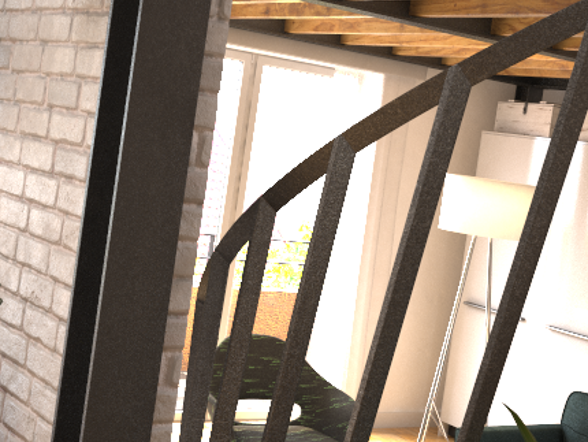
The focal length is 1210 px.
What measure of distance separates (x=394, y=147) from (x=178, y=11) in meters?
5.55

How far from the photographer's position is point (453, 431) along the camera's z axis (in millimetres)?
7870

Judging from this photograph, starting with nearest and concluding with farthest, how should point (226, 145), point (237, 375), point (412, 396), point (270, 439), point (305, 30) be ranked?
point (270, 439) → point (237, 375) → point (305, 30) → point (226, 145) → point (412, 396)

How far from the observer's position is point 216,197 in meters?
7.31

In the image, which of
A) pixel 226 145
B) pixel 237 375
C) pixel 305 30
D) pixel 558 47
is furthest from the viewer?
pixel 226 145

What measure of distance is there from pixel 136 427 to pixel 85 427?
0.10m

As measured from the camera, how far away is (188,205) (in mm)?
2341

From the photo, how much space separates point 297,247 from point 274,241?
178 mm

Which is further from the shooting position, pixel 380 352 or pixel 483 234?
pixel 483 234

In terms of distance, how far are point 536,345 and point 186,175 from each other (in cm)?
531

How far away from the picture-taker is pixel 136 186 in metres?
2.15

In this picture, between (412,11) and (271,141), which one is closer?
(412,11)

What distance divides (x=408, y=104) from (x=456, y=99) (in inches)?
3.6

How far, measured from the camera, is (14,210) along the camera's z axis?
282 centimetres

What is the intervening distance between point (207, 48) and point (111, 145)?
26cm

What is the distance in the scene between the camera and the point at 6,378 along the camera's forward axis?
2772 millimetres

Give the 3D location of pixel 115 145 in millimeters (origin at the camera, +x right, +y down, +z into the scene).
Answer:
(-328, -139, 2259)

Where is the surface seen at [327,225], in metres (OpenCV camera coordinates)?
(0.06, 0.01, 2.07)

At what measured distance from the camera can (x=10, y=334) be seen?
278cm

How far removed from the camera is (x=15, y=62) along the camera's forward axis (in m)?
2.90

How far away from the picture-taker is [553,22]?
179 cm

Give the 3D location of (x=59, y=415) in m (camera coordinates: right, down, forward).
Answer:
(-0.43, 0.36, 2.27)

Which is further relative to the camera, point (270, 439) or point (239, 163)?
point (239, 163)
